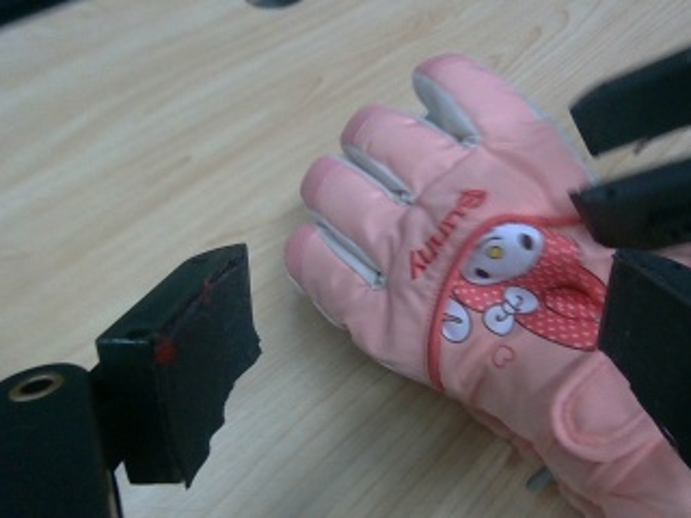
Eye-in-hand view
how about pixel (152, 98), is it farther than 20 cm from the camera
yes
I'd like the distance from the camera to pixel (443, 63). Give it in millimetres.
That's 176 mm.
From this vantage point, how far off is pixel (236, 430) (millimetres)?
About 191 mm from the camera.
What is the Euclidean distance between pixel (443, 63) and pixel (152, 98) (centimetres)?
My estimate is 20 cm.
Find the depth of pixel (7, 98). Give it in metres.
Somewhere near 0.31 m.
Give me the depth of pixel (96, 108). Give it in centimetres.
The camera is 30 cm from pixel (96, 108).
